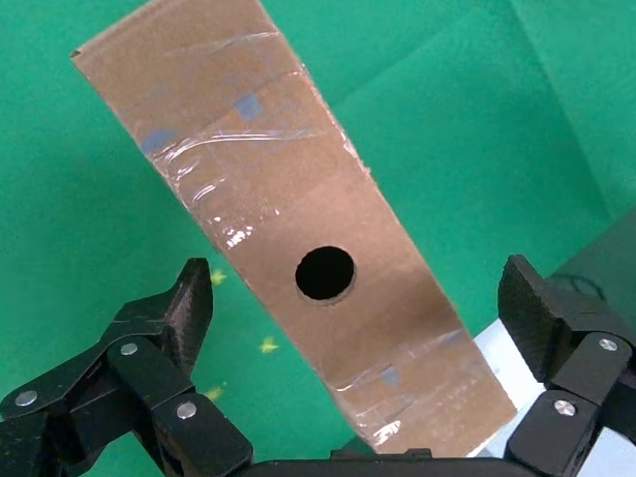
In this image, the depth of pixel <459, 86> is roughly 41.0 cm.
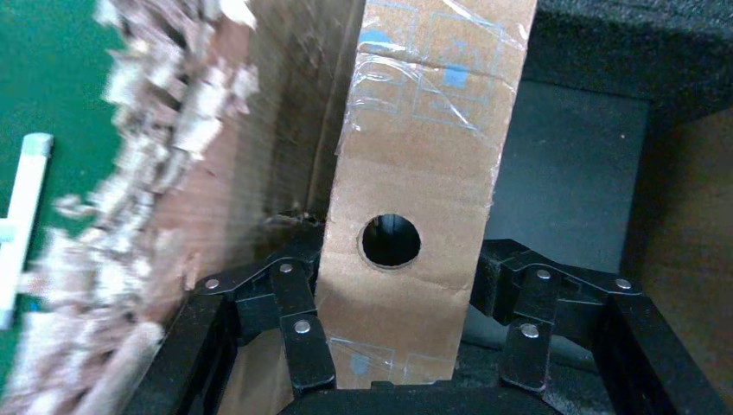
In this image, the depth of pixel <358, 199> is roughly 12.6 cm.
